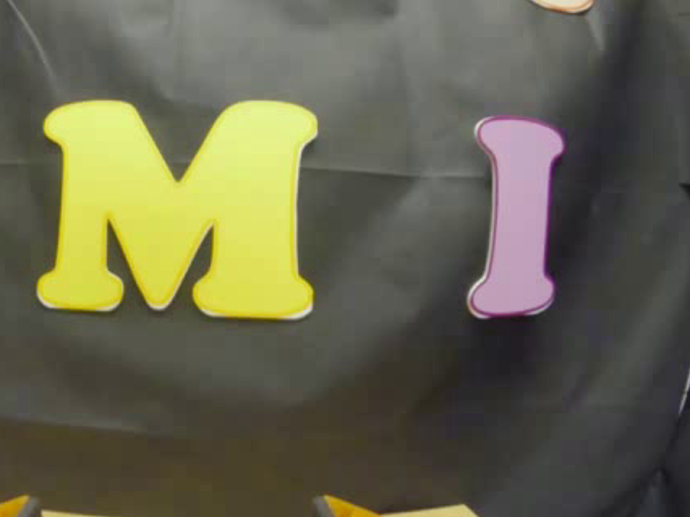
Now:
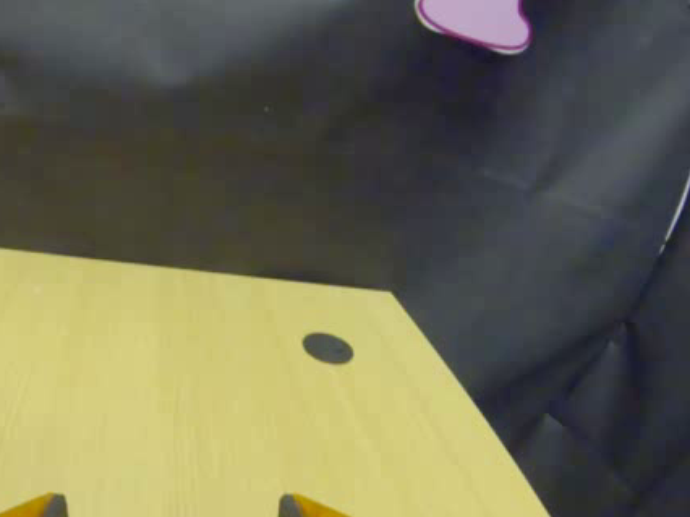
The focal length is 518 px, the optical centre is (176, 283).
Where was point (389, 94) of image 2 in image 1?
[453, 372]
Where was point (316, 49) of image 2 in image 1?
[397, 352]
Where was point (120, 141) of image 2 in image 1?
[257, 441]
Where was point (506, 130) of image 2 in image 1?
[541, 370]
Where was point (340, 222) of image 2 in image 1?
[425, 470]
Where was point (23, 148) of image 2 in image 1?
[179, 451]
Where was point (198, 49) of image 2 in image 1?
[311, 368]
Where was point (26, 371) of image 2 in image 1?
out of view
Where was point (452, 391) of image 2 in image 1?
out of view
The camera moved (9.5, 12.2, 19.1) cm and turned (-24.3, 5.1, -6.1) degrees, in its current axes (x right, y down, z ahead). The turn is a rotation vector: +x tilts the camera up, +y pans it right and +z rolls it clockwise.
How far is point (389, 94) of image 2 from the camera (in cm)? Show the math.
Same point in image 1: (453, 372)
Lens distortion: too large to triangulate
Depth by eye ≈ 48.1 cm
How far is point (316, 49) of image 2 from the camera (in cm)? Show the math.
Same point in image 1: (397, 352)
Lens distortion: too large to triangulate
Depth by eye ≈ 45.9 cm
